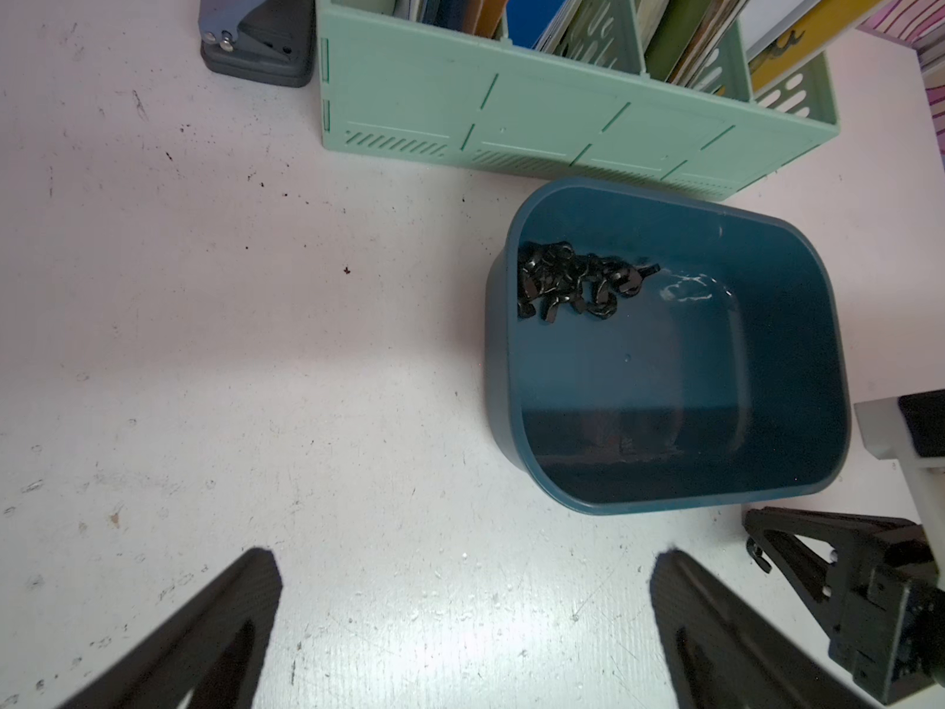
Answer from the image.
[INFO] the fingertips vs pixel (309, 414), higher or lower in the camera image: lower
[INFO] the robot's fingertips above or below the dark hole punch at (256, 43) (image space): below
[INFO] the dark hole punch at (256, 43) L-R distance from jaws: 11 centimeters to the left
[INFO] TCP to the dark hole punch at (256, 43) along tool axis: 20 centimeters
